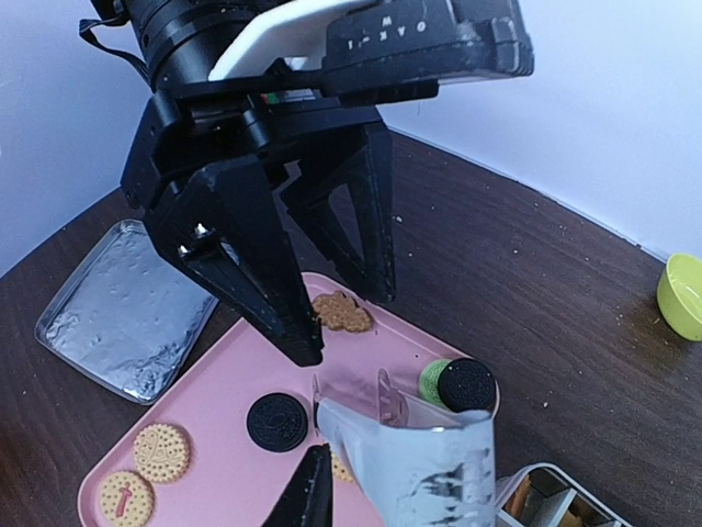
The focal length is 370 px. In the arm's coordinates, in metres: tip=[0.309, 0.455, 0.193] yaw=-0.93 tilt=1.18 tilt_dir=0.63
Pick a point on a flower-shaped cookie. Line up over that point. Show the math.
Flower-shaped cookie: pixel (342, 313)
Spot straight below the gripper: (359, 513)
Offset right in the image ≈ -0.012 m
Offset up in the image ≈ 0.164 m
Image right, in the arm's axes = (cos(yaw), sin(yaw)) = (cos(-0.93), sin(-0.93)) = (0.598, -0.802)
Image up, in the arm's axes = (-sin(yaw), cos(yaw)) = (0.802, 0.598)
Move = offset right * image right + offset up * image up = -0.012 * (0.598, -0.802) + 0.164 * (0.802, 0.598) = (0.124, 0.108) m
New position = tip + move = (0.309, 0.455) + (0.124, 0.108) = (0.433, 0.563) m
Distance to move = sqrt(0.124^2 + 0.108^2) = 0.164 m
Lined up already (within 0.02 m)? 0.164 >= 0.02, so no
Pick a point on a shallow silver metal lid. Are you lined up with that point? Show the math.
Shallow silver metal lid: pixel (122, 309)
Spot straight below the gripper: (359, 513)
Offset right in the image ≈ -0.236 m
Offset up in the image ≈ 0.165 m
Image right, in the arm's axes = (cos(yaw), sin(yaw)) = (cos(-0.93), sin(-0.93)) = (0.598, -0.802)
Image up, in the arm's axes = (-sin(yaw), cos(yaw)) = (0.802, 0.598)
Move = offset right * image right + offset up * image up = -0.236 * (0.598, -0.802) + 0.165 * (0.802, 0.598) = (-0.009, 0.288) m
New position = tip + move = (0.309, 0.455) + (-0.009, 0.288) = (0.300, 0.743) m
Distance to move = sqrt((-0.009)^2 + 0.288^2) = 0.288 m
Lined up (within 0.02 m)? 0.288 >= 0.02, so no
